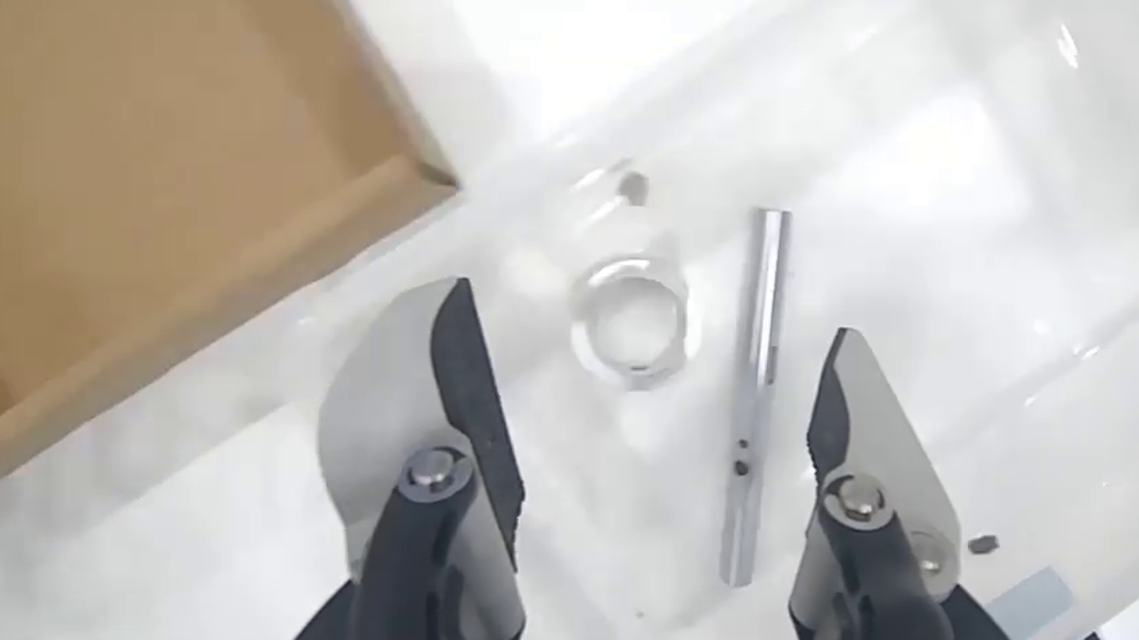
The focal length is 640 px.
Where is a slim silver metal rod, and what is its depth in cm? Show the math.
Position in the image: (755, 392)
Edge pixels: (735, 587), (773, 208)
Size in the image = √((773 − 735)² + (587 − 208)²) = 381 px
Physical size ≈ 15.6 cm
Distance from the camera = focal length × physical size ÷ size in the image = 640 × 15.6 ÷ 381 = 26.2 cm
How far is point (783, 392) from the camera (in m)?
0.264
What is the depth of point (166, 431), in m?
0.243
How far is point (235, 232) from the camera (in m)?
0.227
